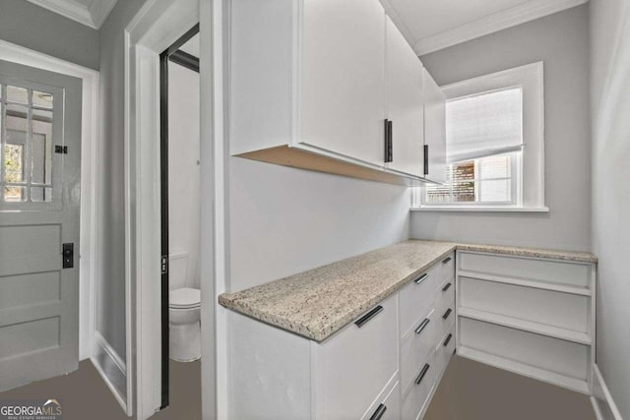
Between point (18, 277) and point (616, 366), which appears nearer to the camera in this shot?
point (616, 366)

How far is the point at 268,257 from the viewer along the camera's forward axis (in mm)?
1245

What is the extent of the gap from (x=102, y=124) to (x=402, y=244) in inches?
101

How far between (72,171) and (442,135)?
3004mm

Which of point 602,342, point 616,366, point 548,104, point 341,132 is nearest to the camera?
point 341,132

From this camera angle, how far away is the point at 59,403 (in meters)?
1.67

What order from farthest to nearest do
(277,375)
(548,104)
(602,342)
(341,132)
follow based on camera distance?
(548,104)
(602,342)
(341,132)
(277,375)

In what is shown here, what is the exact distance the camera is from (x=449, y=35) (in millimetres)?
2561

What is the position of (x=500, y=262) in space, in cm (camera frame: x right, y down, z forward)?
(147, 41, 221)

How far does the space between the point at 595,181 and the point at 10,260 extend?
3.92 metres

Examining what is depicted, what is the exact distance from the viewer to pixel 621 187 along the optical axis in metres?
1.38

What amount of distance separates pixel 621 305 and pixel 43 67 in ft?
12.3

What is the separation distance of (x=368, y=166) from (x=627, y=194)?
1198mm

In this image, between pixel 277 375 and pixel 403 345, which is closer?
pixel 277 375

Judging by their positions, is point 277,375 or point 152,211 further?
point 152,211

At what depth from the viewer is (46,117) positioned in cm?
199

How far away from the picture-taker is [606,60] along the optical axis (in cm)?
161

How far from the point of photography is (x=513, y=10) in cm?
226

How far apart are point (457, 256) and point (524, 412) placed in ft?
3.51

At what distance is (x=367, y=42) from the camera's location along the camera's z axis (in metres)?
1.32

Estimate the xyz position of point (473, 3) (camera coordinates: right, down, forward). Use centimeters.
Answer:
(126, -164, 222)

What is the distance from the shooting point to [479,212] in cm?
247

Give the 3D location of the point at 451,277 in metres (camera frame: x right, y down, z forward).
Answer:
(1.09, 0.54, 2.24)
